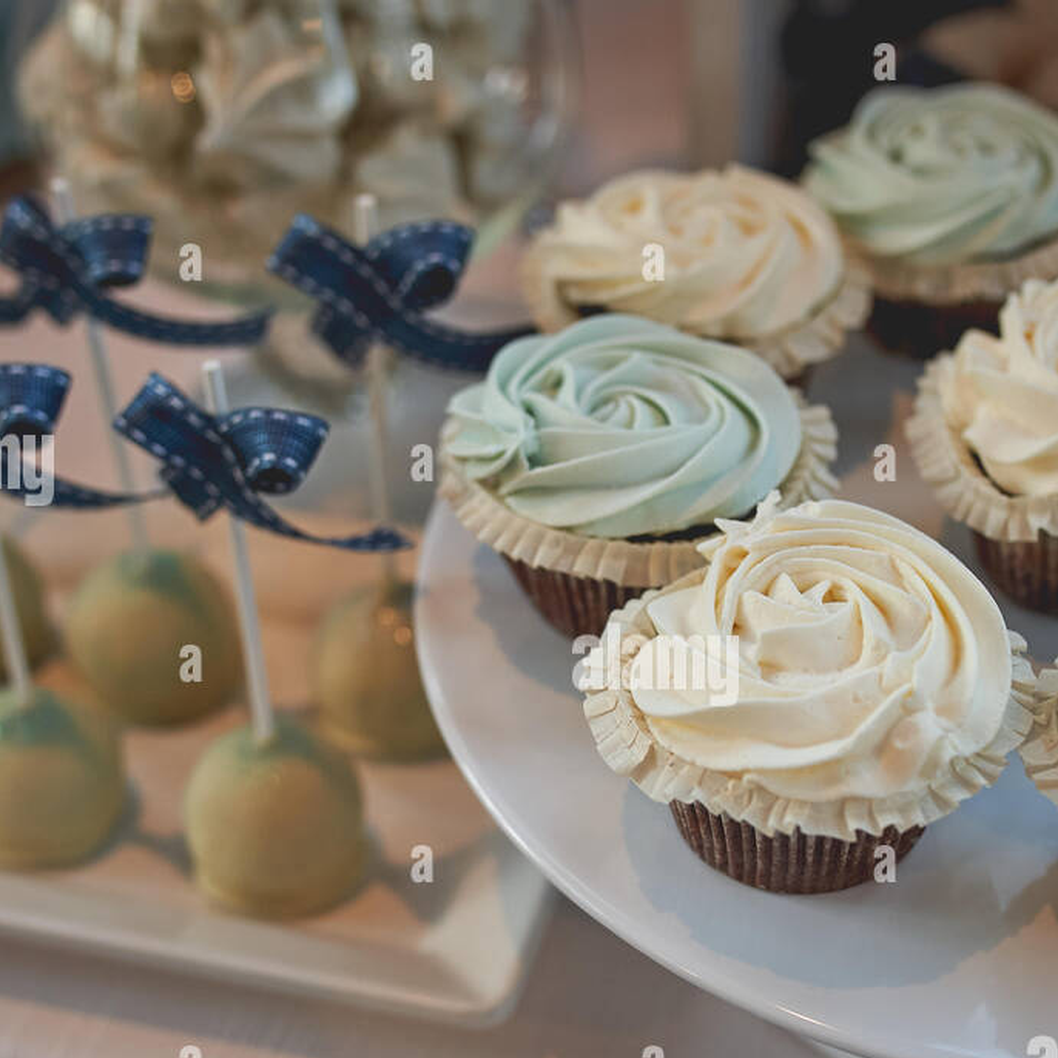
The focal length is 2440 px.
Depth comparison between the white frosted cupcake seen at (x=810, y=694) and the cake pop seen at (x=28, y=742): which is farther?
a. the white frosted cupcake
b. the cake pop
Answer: b.
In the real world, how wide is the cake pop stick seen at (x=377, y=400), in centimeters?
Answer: 0.3 cm
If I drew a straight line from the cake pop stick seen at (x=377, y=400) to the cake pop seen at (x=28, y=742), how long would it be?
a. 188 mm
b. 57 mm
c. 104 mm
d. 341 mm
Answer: c.
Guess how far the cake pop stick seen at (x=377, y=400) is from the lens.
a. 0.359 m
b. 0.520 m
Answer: b.
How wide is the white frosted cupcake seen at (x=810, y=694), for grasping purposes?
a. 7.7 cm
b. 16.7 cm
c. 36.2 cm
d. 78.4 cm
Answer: a.
